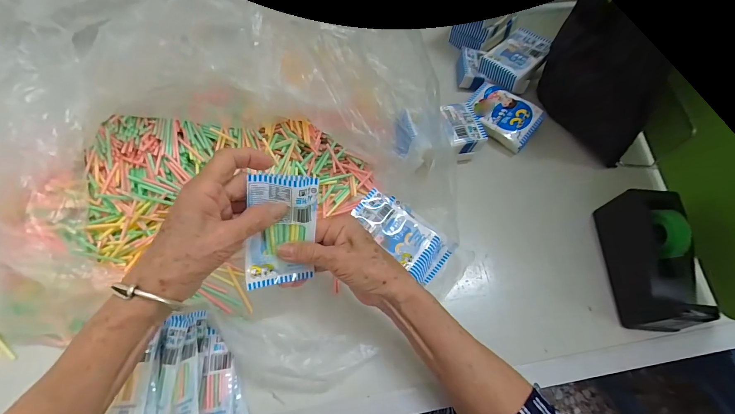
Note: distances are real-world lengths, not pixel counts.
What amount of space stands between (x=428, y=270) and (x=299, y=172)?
208 millimetres

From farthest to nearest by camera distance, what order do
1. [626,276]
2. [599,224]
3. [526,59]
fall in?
[526,59]
[599,224]
[626,276]

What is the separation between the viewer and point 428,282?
1.290 ft

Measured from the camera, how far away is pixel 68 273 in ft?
1.044

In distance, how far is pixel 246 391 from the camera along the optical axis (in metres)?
0.337

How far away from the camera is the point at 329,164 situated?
45.0 centimetres

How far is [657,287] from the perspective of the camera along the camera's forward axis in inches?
13.53

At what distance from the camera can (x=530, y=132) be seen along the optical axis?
469 mm

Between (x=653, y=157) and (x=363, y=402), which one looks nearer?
(x=363, y=402)

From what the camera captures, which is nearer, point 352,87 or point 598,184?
point 352,87

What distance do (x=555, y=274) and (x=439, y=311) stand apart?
20.6 centimetres

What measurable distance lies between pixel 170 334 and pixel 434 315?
10.54 inches

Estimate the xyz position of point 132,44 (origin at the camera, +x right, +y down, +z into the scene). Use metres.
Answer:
(-0.240, -0.166, 0.331)

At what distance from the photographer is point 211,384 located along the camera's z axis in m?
0.323

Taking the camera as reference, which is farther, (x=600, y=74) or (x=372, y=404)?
(x=600, y=74)

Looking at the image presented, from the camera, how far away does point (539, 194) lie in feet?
1.567

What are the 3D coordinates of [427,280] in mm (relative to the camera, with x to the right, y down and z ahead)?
(73, 89, 395)

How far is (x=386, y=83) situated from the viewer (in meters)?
0.432

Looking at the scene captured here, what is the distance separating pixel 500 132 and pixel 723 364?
648mm

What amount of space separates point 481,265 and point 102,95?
484mm

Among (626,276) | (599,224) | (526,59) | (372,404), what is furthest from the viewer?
(526,59)

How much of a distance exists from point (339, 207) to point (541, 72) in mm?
384

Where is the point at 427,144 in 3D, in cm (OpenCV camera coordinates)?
(7.6, -7.9, 41.1)
